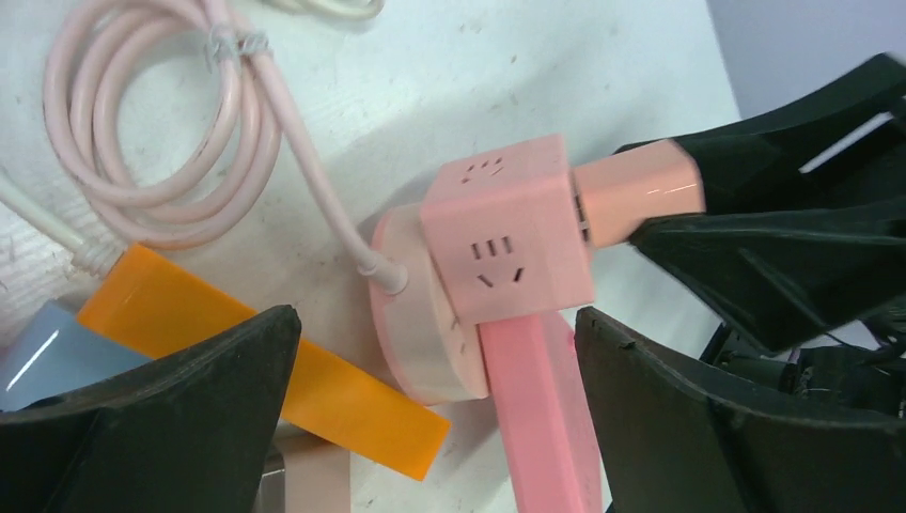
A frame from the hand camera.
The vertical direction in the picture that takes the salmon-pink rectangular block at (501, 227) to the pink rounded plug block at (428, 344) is down.
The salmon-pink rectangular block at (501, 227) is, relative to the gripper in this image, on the right.
